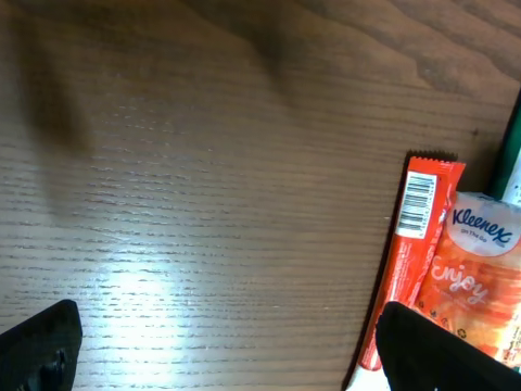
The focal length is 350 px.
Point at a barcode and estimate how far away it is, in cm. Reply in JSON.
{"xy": [420, 185], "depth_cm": 17.8}
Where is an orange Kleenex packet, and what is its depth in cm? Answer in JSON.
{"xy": [497, 276], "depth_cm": 16.7}
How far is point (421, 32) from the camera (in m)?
0.16
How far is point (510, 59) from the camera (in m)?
0.17
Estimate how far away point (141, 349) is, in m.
0.17
